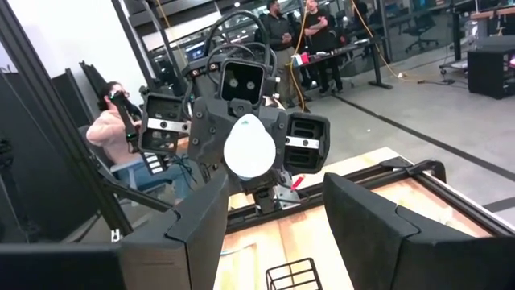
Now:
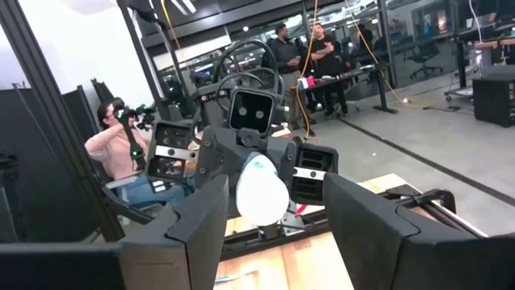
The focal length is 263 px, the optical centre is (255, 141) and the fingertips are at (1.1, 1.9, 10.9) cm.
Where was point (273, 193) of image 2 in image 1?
[263, 157]
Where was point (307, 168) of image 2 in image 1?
[299, 137]
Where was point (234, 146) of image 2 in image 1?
[226, 116]
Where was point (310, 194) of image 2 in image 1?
[303, 163]
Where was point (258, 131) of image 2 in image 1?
[250, 102]
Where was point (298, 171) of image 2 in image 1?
[291, 141]
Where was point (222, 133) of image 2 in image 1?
[213, 104]
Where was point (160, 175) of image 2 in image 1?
[154, 148]
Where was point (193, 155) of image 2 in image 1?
[185, 127]
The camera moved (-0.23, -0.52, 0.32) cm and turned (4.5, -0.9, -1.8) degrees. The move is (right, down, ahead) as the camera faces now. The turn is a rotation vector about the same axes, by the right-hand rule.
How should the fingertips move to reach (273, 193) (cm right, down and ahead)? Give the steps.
Same point in image 1: (263, 157)
Lens distortion: small
With the camera's turn undone = (263, 157) rotated by (-4.5, 0.9, 1.8) degrees = (266, 178)
Parallax in y = 178 − 193 = -15 px
Pixels from centre = 178 − 141 = 37 px
Depth = (focal length × move down − pixels from centre × move ahead) / parallax = (263 × (-0.52) − 37 × 0.32) / (-15) = (-136.76 − 11.84) / (-15) = -148.6 / (-15) = 9.9 cm
Right of the camera = (x − centre x) × depth / focal length = (273 − 255) × 9.9 / 263 = 0.7 cm
Down from the camera = (y − centre y) × depth / focal length = (193 − 141) × 9.9 / 263 = 2.0 cm
From the fingertips = (right, down, depth) − fingertips = (0.7, 2.0, 9.9) − (1.1, 1.9, 10.9) = (-0.4, 0.1, -1.0) cm
Between the fingers? yes
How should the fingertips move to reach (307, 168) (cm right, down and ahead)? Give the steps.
Same point in image 1: (299, 137)
Lens distortion: small
With the camera's turn undone = (299, 137) rotated by (-4.5, 0.9, 1.8) degrees = (303, 159)
Parallax in y = 159 − 168 = -9 px, too small to triangulate
Depth ≈ 27.4 cm
Right of the camera = (x − centre x) × depth / focal length = (307 − 255) × 27.4 / 263 = 5.4 cm
Down from the camera = (y − centre y) × depth / focal length = (168 − 141) × 27.4 / 263 = 2.8 cm
From the fingertips = (right, down, depth) − fingertips = (5.4, 2.8, 27.4) − (1.1, 1.9, 10.9) = (4.3, 0.9, 16.5) cm
Between the fingers? no
